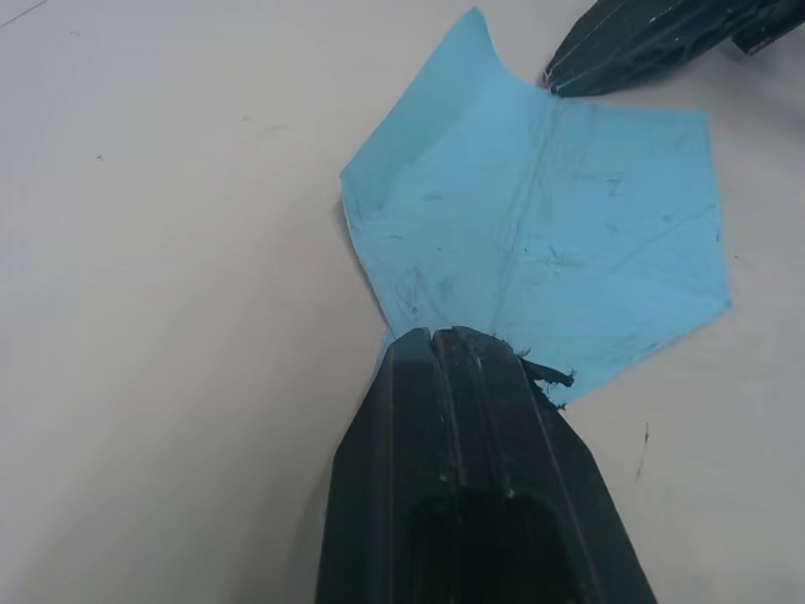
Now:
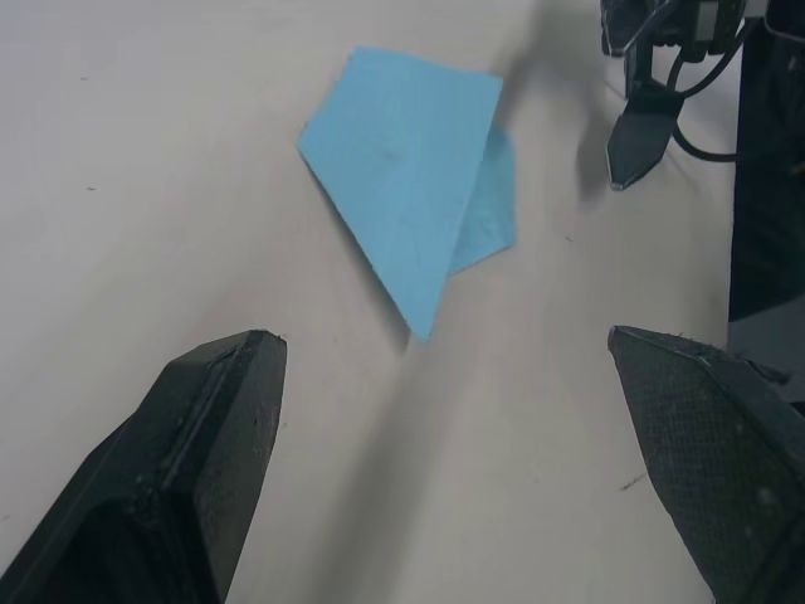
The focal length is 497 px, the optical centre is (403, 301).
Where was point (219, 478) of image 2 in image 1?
on the gripper
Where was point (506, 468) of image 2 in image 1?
out of view
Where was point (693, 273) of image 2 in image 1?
out of view
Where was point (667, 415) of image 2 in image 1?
on the gripper
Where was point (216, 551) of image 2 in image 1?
on the gripper
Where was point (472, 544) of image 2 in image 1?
out of view
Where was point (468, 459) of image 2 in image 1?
out of view
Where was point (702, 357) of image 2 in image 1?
on the gripper
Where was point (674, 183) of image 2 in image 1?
out of view
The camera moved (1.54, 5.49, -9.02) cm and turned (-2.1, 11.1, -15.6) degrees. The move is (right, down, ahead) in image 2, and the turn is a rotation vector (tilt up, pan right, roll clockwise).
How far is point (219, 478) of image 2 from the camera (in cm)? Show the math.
In image 1: it moves with the camera, so can't triangulate
Depth by eye ≈ 6.4 cm
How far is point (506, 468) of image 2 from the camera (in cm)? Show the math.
In image 1: out of view, so can't triangulate
Depth by eye ≈ 18.4 cm
